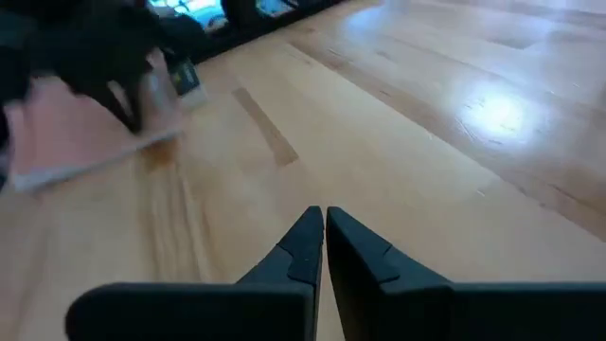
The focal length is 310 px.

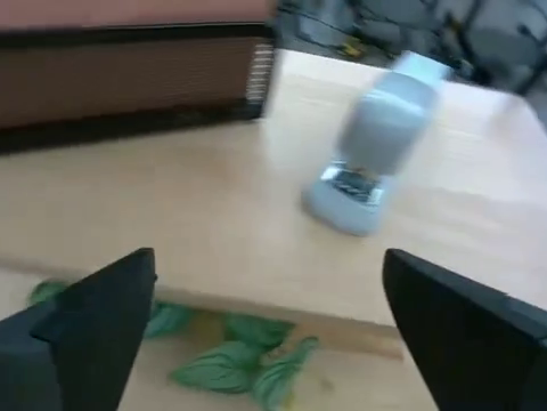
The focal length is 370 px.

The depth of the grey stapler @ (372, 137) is 14.4 cm.
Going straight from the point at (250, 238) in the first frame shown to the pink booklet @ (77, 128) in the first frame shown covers 27.2 cm.
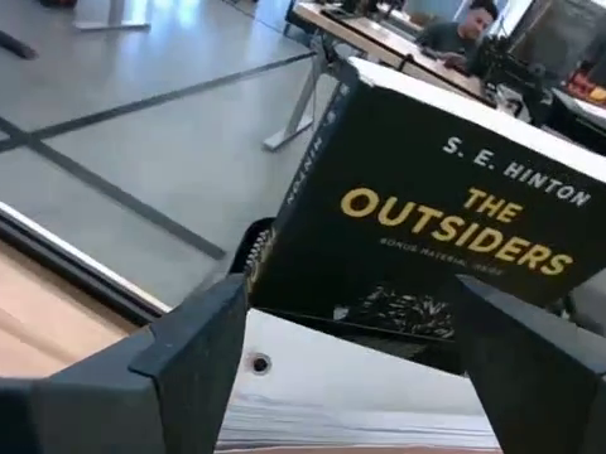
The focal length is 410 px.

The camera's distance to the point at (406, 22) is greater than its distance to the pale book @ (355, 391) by 241.1 cm.
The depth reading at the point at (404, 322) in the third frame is 19.9 cm.
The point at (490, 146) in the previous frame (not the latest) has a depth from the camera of 23.3 cm.
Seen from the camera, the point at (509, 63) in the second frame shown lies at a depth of 212.4 cm.
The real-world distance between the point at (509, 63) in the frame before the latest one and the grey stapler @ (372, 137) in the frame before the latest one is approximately 246.6 cm.
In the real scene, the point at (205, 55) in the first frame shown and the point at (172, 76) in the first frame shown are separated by 8.6 cm, point to point.
